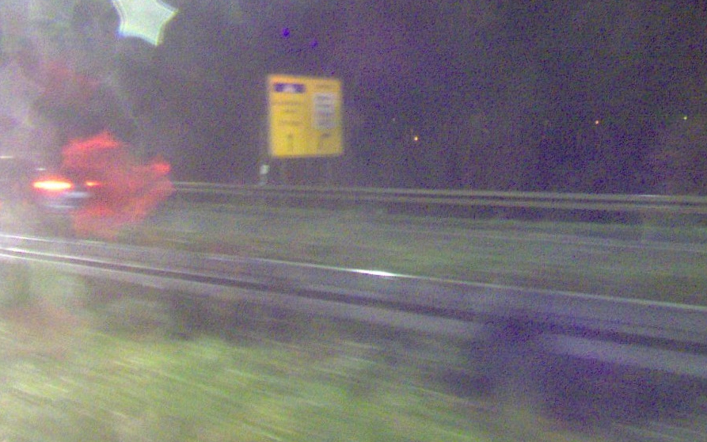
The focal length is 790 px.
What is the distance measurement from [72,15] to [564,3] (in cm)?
4082

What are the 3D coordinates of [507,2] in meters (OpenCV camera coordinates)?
(6.98, -9.57, 34.79)

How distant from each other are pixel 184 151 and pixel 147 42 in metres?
9.27

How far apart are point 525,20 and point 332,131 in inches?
481

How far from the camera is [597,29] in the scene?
49.3m

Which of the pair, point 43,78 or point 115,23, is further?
point 43,78

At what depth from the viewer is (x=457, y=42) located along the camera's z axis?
32.0 m

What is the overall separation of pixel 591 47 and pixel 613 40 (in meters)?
8.11

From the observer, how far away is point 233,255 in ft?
17.7

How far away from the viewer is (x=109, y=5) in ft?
200

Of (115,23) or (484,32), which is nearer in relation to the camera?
(484,32)

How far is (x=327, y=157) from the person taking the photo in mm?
23057

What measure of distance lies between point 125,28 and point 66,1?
8703mm

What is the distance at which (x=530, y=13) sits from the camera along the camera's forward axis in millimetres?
31052

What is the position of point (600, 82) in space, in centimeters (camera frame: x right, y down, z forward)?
(1405, -761, 4389)

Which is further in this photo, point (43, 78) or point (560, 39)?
point (43, 78)

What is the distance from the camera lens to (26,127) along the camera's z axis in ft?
149

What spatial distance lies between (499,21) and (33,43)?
183 feet

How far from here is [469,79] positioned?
34.9 meters

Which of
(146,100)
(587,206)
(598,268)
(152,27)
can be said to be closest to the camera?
(598,268)

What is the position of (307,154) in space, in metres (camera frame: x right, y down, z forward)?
(-1.30, -1.85, 22.60)

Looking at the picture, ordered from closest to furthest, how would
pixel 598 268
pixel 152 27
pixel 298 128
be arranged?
pixel 598 268, pixel 298 128, pixel 152 27

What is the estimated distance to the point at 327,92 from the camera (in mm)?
23019
